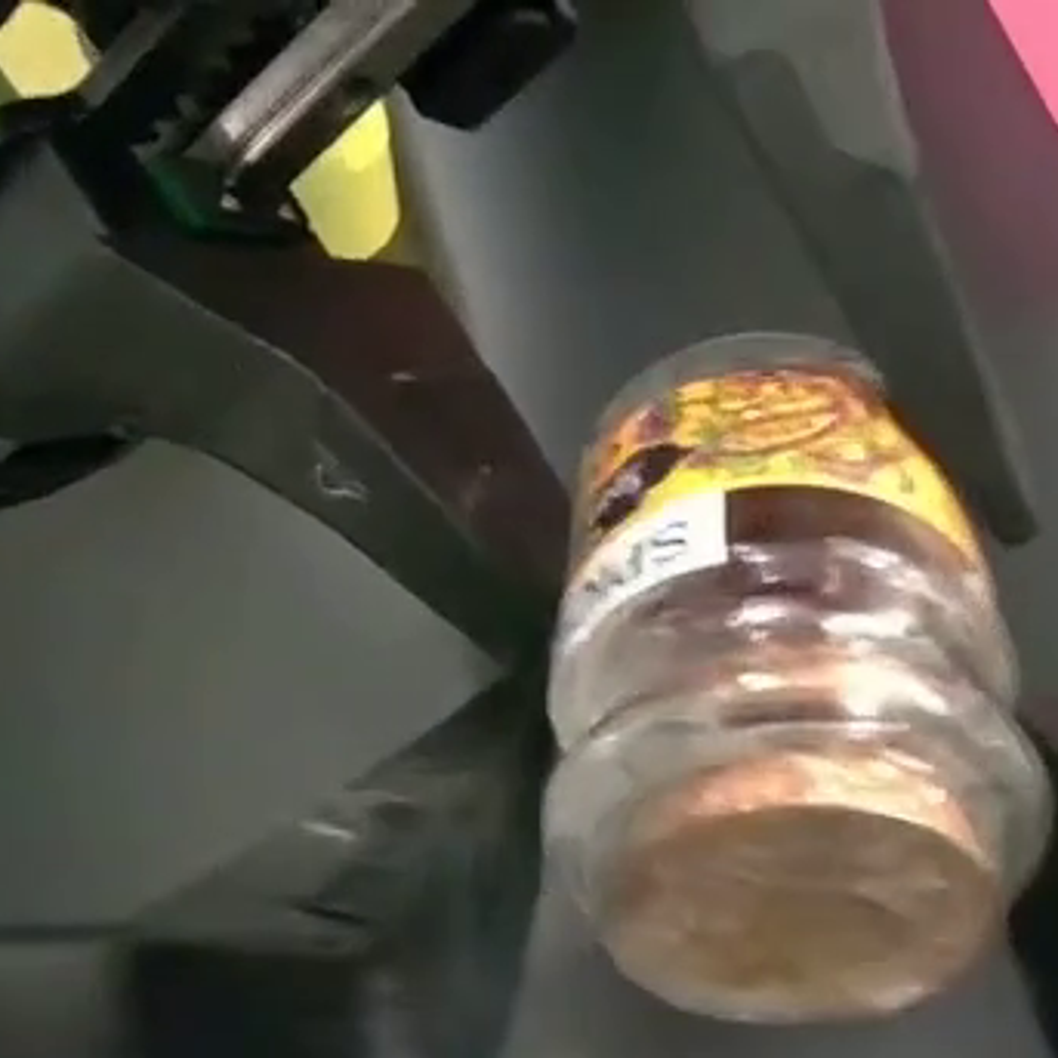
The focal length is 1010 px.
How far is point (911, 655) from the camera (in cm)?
7.5
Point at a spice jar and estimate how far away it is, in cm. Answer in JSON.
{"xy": [800, 800], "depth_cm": 6.7}
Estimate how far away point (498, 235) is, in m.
0.33
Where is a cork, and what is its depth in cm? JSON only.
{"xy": [800, 883], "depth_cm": 7.2}
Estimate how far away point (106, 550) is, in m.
0.29
